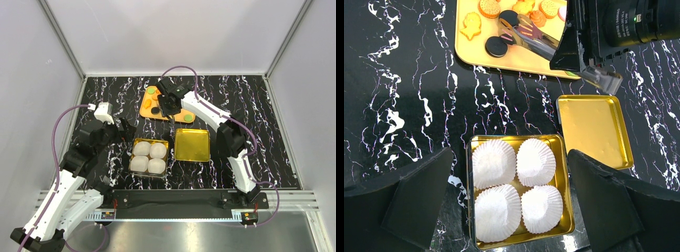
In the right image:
Q: Measure the gold tin at (470, 199) to the spot at (382, 51), straight line. No need to be exact.
A: approximately 303 mm
Q: depth from camera for the spot at (376, 120)
No need to be exact.
A: approximately 332 mm
Q: Report the depth value at the spot at (382, 51). No need to be exact.
A: approximately 361 mm
Q: the depth at the gold tin at (470, 199)? No need to be exact.
A: approximately 311 mm
Q: Guess how far the spot at (477, 171) is from the lens. No need to be exact.
A: approximately 338 mm
Q: Does the spot at (639, 191) appear closer to the camera than the spot at (348, 172) in this picture?
A: yes
Q: Range to the spot at (566, 169)? No need to be exact.
A: approximately 367 mm
Q: What is the distance between the camera and the spot at (361, 198)? No need to be exact.
A: approximately 61 mm
